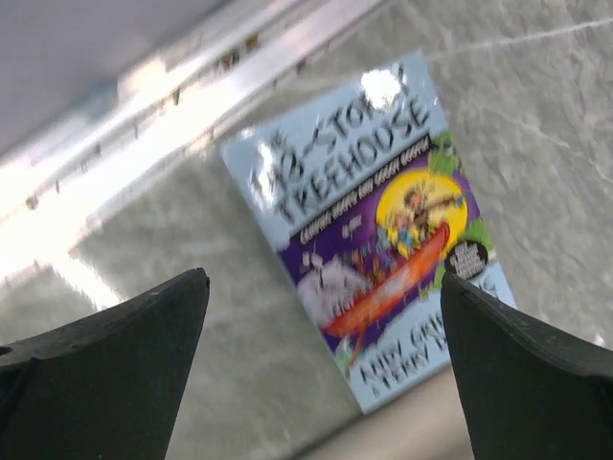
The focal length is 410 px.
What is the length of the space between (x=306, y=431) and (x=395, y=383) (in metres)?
0.072

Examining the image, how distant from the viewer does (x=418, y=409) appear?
29.3 cm

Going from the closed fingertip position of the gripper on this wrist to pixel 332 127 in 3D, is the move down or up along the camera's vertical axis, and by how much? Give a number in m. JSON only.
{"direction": "up", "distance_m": 0.079}

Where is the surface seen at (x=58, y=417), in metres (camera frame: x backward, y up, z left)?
(-0.074, -0.032, 0.042)

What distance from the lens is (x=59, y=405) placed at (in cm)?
7.4

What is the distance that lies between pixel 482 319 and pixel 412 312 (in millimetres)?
177

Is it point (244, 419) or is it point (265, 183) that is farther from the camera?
point (244, 419)

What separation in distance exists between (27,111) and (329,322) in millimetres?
206

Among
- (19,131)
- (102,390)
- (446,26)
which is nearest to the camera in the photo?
(102,390)

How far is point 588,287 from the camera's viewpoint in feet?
1.069

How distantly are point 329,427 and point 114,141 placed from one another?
0.237m

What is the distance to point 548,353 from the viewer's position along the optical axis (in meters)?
0.074

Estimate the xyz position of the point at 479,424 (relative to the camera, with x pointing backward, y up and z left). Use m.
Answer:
(-0.103, -0.050, -0.045)

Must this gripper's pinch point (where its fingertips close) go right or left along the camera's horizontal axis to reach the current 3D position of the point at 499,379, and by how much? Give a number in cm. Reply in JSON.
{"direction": "right", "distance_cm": 3.7}

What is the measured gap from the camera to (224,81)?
25.5 cm

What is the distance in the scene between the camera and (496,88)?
28.4 cm

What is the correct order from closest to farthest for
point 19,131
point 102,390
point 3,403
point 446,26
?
point 3,403
point 102,390
point 19,131
point 446,26

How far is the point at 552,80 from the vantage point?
0.292 meters

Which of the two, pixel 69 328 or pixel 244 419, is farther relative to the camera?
pixel 244 419

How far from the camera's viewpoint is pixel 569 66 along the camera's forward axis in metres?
0.294

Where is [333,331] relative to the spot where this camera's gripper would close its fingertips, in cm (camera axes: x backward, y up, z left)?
(-11.5, -4.6, -1.2)

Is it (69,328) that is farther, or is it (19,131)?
(19,131)

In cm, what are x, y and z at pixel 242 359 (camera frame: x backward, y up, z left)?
(-27.5, -8.5, 4.1)

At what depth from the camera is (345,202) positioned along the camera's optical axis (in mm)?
251

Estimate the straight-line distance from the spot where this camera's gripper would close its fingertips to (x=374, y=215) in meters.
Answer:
0.116

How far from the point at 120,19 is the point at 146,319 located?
187 millimetres

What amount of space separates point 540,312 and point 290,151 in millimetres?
241
